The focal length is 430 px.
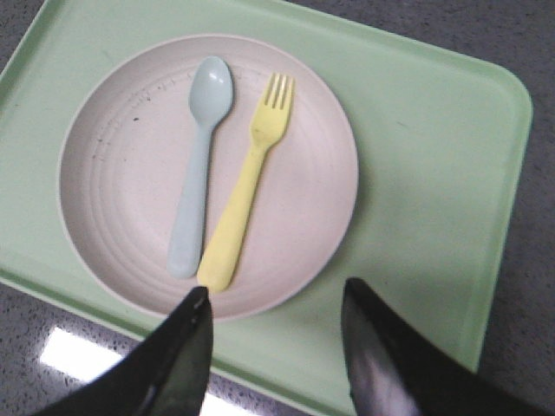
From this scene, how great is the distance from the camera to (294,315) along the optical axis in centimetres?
28.0

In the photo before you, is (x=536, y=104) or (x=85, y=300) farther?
(x=536, y=104)

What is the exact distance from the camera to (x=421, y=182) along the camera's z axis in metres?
0.302

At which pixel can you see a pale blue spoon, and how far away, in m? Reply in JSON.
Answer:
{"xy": [198, 165], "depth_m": 0.300}

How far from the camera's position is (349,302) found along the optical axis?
10.3cm

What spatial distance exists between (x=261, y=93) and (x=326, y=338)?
6.99 inches

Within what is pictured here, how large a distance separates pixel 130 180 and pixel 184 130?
5.3cm

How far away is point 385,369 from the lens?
77 millimetres

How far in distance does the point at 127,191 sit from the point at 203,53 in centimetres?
11.6

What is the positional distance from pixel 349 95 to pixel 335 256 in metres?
0.121

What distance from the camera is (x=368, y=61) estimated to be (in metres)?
0.328

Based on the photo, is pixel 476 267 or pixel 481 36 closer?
pixel 476 267

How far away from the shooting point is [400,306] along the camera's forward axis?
0.918ft

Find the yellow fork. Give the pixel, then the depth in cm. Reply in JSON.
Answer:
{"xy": [247, 190], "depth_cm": 29.3}

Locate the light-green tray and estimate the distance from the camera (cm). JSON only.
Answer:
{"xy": [434, 172], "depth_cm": 30.3}

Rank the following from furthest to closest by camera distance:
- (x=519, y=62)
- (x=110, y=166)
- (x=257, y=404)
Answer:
1. (x=519, y=62)
2. (x=110, y=166)
3. (x=257, y=404)

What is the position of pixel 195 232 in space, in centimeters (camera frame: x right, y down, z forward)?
(-5.3, 2.3, 28.4)

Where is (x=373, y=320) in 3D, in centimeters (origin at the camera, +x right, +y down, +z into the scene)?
(2.1, 2.6, 9.0)

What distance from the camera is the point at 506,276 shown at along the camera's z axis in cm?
28.7

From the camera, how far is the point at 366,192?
301 mm
